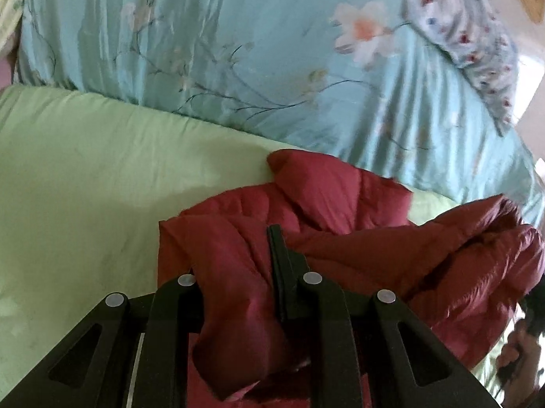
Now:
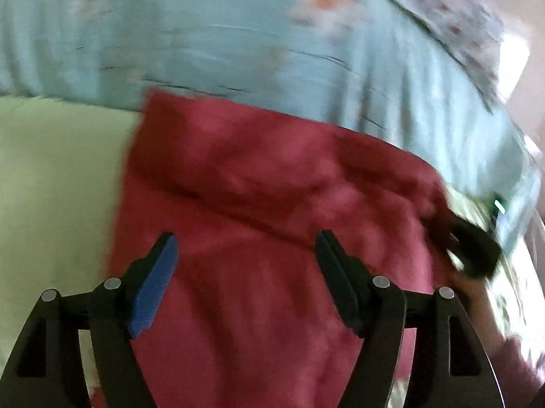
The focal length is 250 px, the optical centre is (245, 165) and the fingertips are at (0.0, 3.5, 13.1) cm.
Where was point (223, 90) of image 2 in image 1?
[266, 104]
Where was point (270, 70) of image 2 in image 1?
[310, 89]
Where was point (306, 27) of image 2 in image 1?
[345, 54]
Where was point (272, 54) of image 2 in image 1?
[313, 76]
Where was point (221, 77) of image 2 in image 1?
[265, 92]
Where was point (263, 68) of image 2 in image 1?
[304, 87]
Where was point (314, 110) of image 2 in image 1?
[345, 127]
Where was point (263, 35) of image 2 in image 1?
[307, 58]
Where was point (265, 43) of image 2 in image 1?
[308, 65]
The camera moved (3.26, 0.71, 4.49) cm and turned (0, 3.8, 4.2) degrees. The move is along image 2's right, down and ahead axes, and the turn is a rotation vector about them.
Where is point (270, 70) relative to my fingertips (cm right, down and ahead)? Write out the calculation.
In image 1: (310, 89)
Lens distortion: too large to triangulate
Depth ≈ 31.1 cm
Right of the camera ≈ 3.3 cm
Down from the camera ≈ -12.6 cm
Offset = (right, down, depth) - fingertips = (3.3, -12.6, 31.1) - (0.0, 3.5, 13.1) = (3.3, -16.1, 18.0) cm
Between the fingers? no
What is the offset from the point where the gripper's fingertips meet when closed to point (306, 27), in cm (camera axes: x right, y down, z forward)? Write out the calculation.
In image 1: (345, 54)
Lens distortion: too large to triangulate
Depth ≈ 27.6 cm
Right of the camera ≈ 7.8 cm
Down from the camera ≈ -17.6 cm
Offset = (right, down, depth) - fingertips = (7.8, -17.6, 27.6) - (0.0, 3.5, 13.1) = (7.8, -21.1, 14.5) cm
Between the fingers? no
